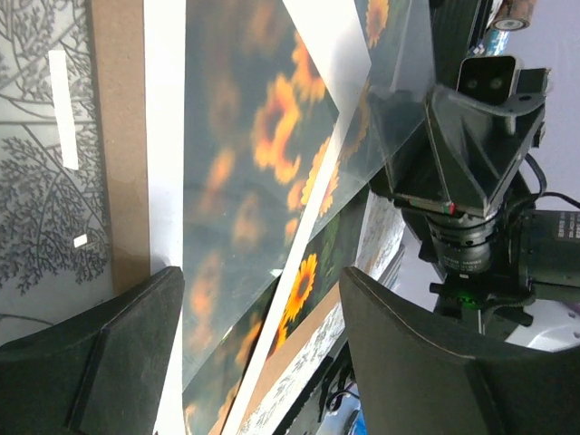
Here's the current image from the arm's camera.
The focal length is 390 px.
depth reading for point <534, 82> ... 30.8 cm
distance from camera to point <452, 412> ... 6.4 cm
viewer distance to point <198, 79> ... 13.1 cm
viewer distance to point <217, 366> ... 20.8 cm
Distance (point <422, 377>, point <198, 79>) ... 11.1 cm
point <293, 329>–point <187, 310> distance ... 15.2 cm
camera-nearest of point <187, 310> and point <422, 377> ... point <422, 377>
